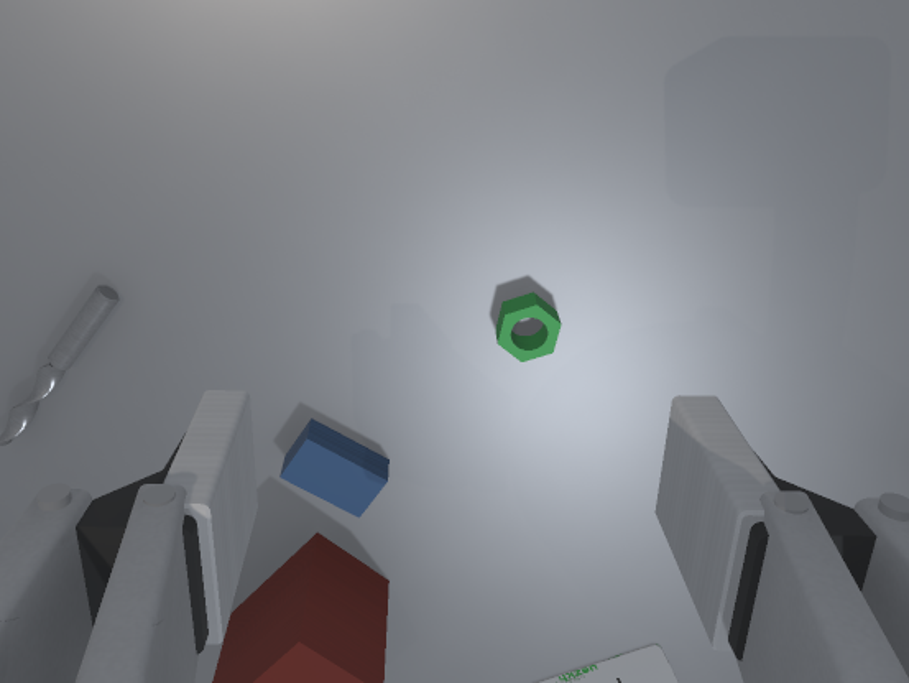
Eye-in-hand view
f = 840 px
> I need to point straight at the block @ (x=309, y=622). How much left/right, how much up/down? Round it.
4 centimetres to the left, 13 centimetres down
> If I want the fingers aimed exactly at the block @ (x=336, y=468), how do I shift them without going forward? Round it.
4 centimetres to the left, 9 centimetres down
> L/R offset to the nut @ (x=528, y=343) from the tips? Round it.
3 centimetres to the right
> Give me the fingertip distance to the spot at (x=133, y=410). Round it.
19 centimetres
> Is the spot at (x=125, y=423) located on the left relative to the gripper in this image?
Yes
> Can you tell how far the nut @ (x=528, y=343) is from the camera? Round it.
29 centimetres
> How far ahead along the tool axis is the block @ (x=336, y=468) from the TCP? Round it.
12 centimetres
